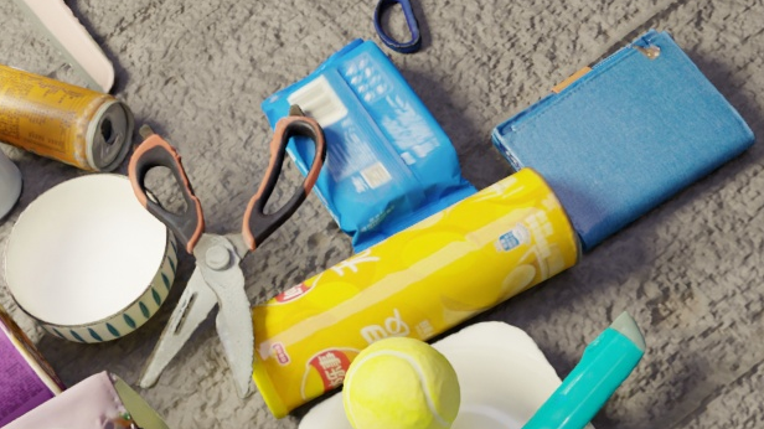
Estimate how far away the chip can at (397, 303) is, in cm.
70.7
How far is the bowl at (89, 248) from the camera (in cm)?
77.3
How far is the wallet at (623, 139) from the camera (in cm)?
73.9
